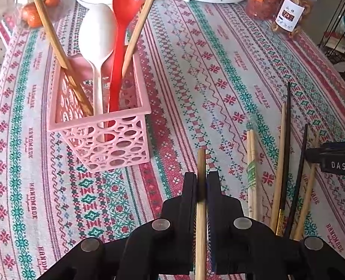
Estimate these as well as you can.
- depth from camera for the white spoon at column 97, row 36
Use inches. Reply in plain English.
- Roughly 6.8 inches.
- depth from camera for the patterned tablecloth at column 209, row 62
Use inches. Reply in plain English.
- Roughly 12.8 inches.
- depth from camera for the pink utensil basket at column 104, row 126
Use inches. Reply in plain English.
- Roughly 6.8 inches.
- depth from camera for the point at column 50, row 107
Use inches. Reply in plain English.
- Roughly 6.3 inches.
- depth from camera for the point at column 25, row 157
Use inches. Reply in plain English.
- Roughly 9.4 inches.
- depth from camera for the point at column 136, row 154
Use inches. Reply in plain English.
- Roughly 9.0 inches.
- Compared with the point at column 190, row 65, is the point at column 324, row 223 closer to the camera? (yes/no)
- yes
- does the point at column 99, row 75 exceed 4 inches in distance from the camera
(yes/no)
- yes
